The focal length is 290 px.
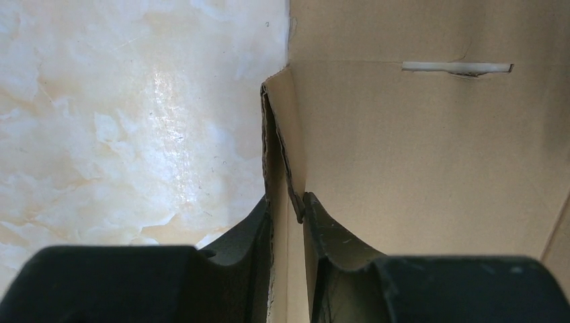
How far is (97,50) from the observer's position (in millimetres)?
150

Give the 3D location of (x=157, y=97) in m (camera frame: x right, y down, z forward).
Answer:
(-0.073, -0.035, 0.159)

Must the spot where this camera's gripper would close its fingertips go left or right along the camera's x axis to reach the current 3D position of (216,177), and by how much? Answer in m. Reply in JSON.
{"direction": "left", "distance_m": 0.045}

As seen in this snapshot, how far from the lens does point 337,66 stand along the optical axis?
0.155 meters

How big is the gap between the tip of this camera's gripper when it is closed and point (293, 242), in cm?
5.8

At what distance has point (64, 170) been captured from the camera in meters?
0.175

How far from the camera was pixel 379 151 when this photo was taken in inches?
6.80

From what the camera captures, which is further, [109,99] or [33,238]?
[33,238]

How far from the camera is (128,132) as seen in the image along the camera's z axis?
0.547ft

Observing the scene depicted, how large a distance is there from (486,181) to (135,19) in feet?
0.727

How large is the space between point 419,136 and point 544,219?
0.111 metres

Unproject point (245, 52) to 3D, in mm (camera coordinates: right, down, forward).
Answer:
(-23, -57, 151)

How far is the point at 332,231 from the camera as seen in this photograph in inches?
3.68

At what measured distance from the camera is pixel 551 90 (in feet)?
0.526

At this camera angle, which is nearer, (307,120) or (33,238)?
(307,120)

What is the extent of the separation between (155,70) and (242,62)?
0.047 m

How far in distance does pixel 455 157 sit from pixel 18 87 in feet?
0.824

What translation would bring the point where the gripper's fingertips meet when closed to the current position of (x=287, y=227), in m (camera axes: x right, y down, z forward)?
(-0.002, 0.024, 0.042)

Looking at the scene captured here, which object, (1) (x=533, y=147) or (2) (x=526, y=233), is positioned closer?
(1) (x=533, y=147)

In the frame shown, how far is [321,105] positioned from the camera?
162 millimetres

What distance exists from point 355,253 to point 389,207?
0.401ft

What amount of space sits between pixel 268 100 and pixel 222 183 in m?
0.078

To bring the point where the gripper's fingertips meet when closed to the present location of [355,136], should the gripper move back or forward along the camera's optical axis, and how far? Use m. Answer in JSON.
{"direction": "forward", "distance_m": 0.020}

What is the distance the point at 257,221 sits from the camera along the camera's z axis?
102 millimetres

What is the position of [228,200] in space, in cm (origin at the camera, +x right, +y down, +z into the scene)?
(-3.9, 2.5, 18.4)
